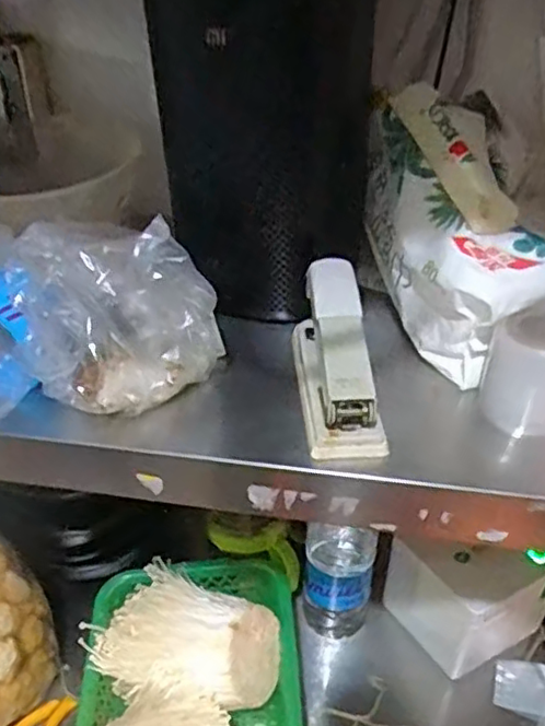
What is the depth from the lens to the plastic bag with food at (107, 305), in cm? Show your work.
Opposite edges: (24, 308), (216, 308)
Real size across the line of sight ≈ 10.4 cm
Size in the image = 216 − 24 = 192 px
Focal length ≈ 700 px
Distance from the camera = focal length × real size / size in the image = 700 × 10.4 / 192 = 37.9 cm
